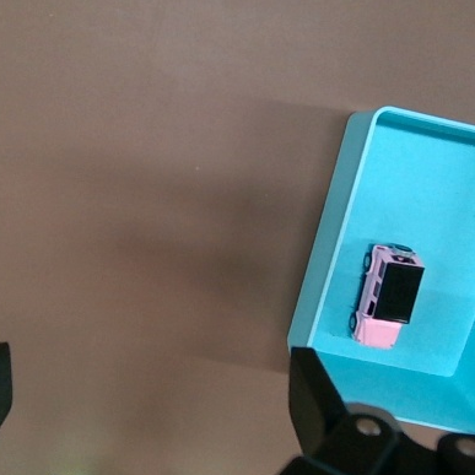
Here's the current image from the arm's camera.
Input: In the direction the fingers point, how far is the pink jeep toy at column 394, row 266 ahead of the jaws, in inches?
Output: 14
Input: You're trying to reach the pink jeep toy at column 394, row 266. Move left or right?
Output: right
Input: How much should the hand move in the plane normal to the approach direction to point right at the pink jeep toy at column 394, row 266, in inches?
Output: right: 10, down: 3
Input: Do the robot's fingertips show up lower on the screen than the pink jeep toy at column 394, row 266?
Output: yes
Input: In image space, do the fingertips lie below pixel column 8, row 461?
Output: no
